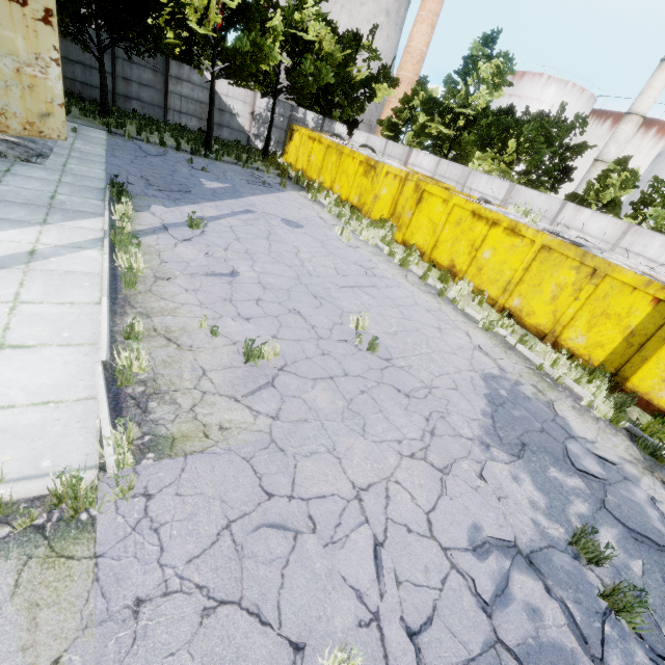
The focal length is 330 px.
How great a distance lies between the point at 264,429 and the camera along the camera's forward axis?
4.11 m

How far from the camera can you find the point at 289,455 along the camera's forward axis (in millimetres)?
3906

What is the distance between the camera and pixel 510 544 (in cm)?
382

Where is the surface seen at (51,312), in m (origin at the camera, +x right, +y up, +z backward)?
(-3.93, 0.28, -4.65)

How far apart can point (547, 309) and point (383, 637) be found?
945 cm

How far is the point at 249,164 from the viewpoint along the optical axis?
738 inches

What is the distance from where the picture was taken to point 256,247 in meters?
9.01

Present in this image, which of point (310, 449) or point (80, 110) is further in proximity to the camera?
point (80, 110)

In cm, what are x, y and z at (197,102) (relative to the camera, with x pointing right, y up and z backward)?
(-933, 1595, -2305)

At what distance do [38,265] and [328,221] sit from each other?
10.1 meters

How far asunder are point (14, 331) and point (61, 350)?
0.66m

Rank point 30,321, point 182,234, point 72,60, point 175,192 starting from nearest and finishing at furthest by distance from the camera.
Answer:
point 30,321
point 182,234
point 175,192
point 72,60

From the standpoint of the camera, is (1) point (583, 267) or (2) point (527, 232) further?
(2) point (527, 232)

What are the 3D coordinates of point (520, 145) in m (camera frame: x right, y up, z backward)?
(10.79, 10.73, -19.12)

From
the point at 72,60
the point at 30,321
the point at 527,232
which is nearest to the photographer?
the point at 30,321

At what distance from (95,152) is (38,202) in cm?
612

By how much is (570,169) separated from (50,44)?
88.2 ft

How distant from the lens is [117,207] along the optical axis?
25.3 feet

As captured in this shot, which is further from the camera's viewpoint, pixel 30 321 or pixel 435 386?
pixel 435 386

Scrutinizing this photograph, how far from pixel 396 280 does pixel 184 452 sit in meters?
8.25

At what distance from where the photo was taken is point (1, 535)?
2.54 metres

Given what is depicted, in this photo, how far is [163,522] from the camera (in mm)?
2941

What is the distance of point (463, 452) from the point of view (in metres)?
4.86
